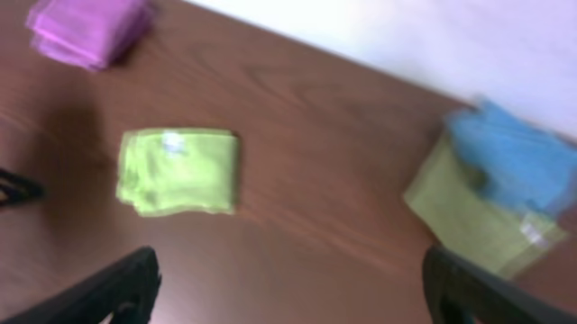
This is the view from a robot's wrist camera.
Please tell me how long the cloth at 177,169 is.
0.176 m

